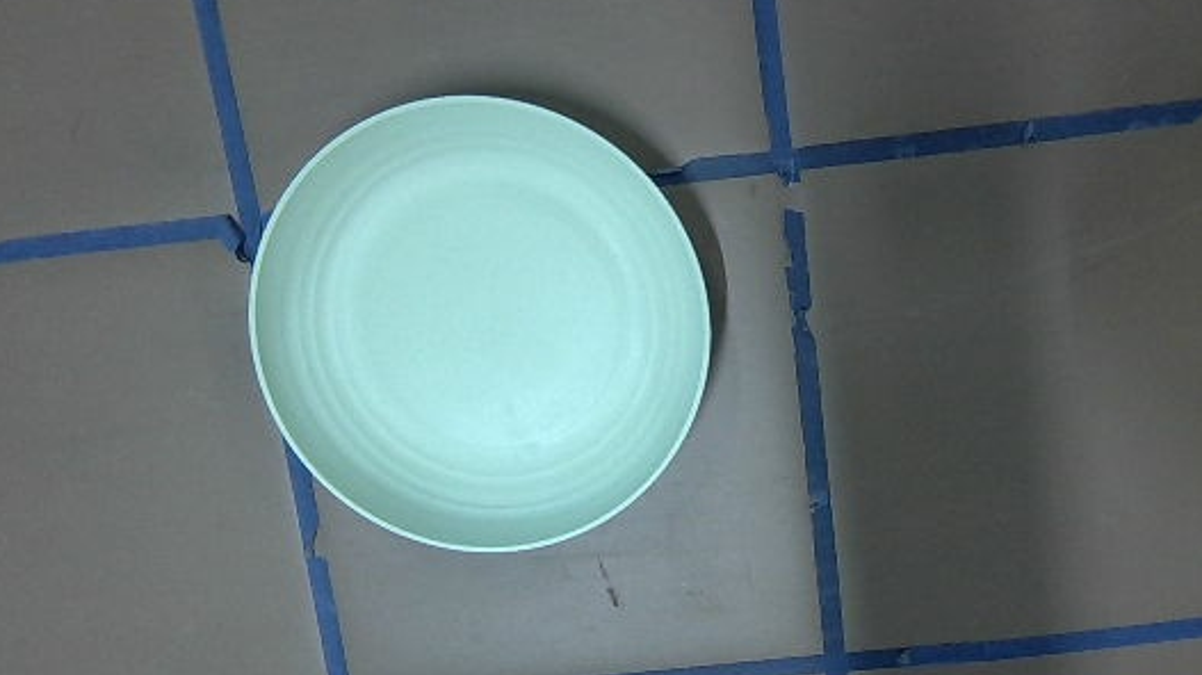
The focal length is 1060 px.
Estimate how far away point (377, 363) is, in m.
0.48
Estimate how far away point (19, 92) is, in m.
0.47
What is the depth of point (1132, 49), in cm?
45.1
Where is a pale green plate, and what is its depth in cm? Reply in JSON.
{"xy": [477, 313], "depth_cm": 47.6}
